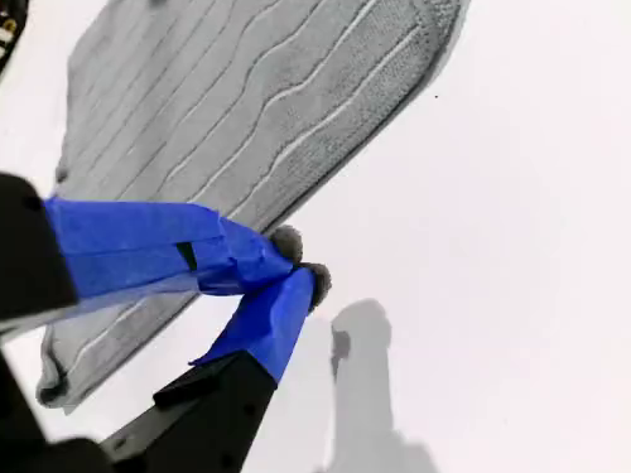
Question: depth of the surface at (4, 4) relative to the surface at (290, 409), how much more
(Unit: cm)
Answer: Approx. 64.3 centimeters.

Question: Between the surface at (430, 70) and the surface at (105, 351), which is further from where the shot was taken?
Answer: The surface at (105, 351).

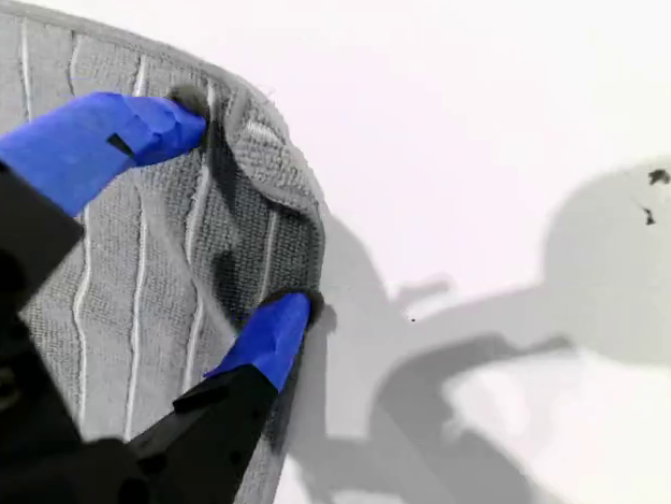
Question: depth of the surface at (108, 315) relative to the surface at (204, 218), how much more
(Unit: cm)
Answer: Approx. 2.4 centimeters.

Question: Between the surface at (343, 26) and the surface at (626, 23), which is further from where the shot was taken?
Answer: The surface at (343, 26).

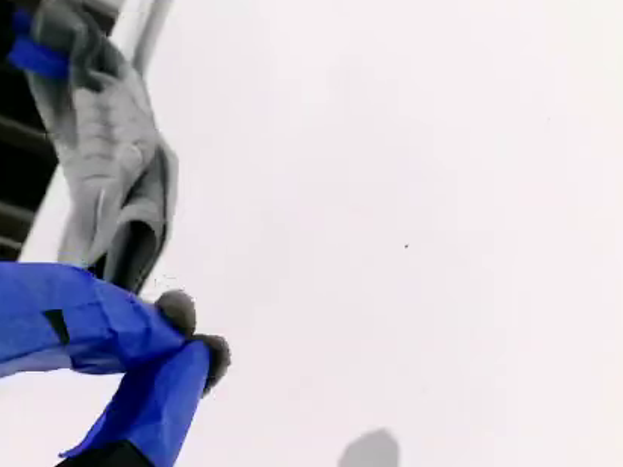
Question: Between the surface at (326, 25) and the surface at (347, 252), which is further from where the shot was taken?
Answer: The surface at (326, 25).

